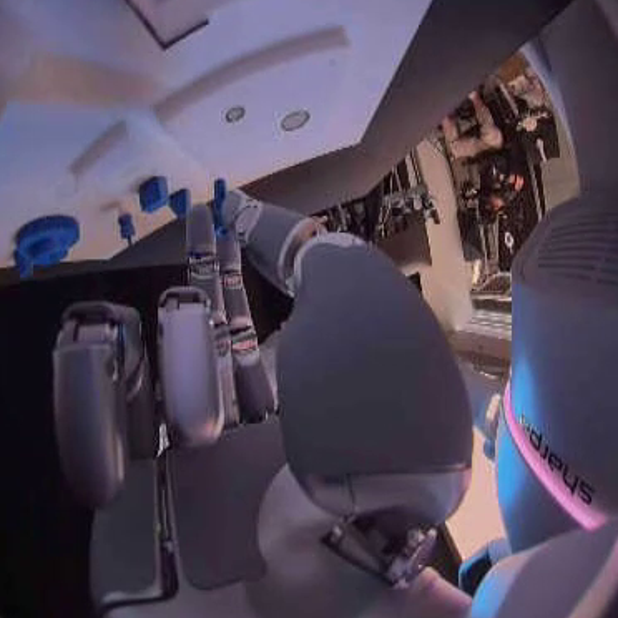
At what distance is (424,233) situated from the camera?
142.5 centimetres

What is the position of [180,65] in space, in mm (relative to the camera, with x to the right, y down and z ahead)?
(-56, -88, 66)

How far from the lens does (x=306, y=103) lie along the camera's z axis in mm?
133

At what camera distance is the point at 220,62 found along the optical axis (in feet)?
0.242

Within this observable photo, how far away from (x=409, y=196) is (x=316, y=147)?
1388mm

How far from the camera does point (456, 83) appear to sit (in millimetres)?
156

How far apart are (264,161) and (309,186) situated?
0.556 feet

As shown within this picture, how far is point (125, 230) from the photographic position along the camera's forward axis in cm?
14.8

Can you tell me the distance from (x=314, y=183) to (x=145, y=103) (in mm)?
299

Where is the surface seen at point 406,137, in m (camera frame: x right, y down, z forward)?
(0.148, -0.197, 0.276)

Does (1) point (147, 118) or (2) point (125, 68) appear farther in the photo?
(1) point (147, 118)

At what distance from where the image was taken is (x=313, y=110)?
14.4cm

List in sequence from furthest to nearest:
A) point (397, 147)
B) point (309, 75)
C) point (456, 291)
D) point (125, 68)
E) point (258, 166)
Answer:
point (456, 291)
point (397, 147)
point (258, 166)
point (309, 75)
point (125, 68)

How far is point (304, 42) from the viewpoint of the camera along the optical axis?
0.263ft

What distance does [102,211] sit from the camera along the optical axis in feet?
0.434

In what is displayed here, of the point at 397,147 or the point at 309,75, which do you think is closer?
the point at 309,75

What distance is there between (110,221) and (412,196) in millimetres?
1575

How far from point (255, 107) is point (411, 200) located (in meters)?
1.552

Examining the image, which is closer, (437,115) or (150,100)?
(150,100)

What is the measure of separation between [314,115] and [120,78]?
0.455ft

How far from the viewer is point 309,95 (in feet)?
0.411

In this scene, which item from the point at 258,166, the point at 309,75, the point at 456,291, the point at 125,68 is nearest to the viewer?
the point at 125,68

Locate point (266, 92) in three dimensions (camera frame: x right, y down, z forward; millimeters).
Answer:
(-22, -103, 107)
